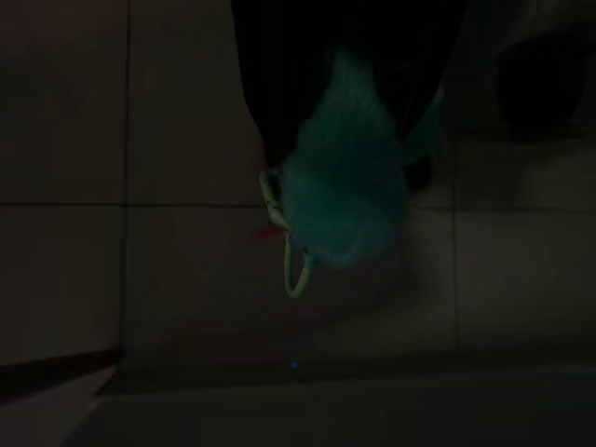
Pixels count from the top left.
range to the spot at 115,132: 625 millimeters
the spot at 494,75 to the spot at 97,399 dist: 889 millimeters
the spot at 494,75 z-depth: 709 millimeters
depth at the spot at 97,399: 543 millimeters
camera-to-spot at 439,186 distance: 691 millimeters
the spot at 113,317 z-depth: 617 millimeters
